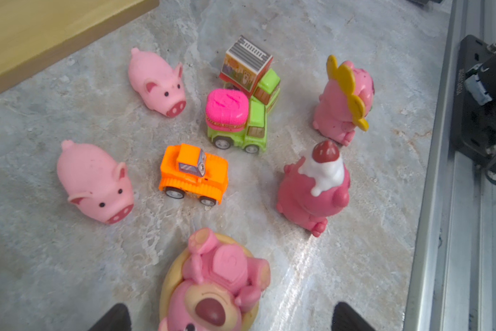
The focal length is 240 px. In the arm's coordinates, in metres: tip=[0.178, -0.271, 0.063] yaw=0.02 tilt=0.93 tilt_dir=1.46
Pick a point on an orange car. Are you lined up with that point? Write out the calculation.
Orange car: at (192, 170)
Going straight down, the gripper lands at: (222, 314)
Offset right in the picture ≈ -0.017 m
Offset up in the picture ≈ 0.070 m
Picture right, in the arm's axes = (cos(yaw), sin(yaw)) = (cos(0.02), sin(0.02)) = (1.000, 0.020)
Picture up, in the arm's axes = (-sin(yaw), cos(yaw)) = (-0.020, 1.000)
Move = offset right * picture right + offset up * picture up = -0.017 * (1.000, 0.020) + 0.070 * (-0.020, 1.000) = (-0.018, 0.070) m
Goal = tip + move = (0.178, -0.271) + (-0.018, 0.070) = (0.160, -0.201) m
Distance to move = sqrt((-0.018)^2 + 0.070^2) = 0.072 m
Lined up (within 0.02 m)? 0.072 >= 0.02, so no
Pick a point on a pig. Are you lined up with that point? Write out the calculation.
Pig: at (94, 178)
Going straight down, the gripper lands at: (222, 314)
Offset right in the picture ≈ -0.070 m
Offset up in the picture ≈ 0.061 m
Picture right, in the arm's axes = (cos(yaw), sin(yaw)) = (cos(0.02), sin(0.02)) = (1.000, 0.020)
Picture up, in the arm's axes = (-sin(yaw), cos(yaw)) = (-0.020, 1.000)
Move = offset right * picture right + offset up * picture up = -0.070 * (1.000, 0.020) + 0.061 * (-0.020, 1.000) = (-0.071, 0.060) m
Goal = tip + move = (0.178, -0.271) + (-0.071, 0.060) = (0.107, -0.211) m
Distance to move = sqrt((-0.071)^2 + 0.060^2) = 0.093 m
Lined up (within 0.02 m)? 0.093 >= 0.02, so no
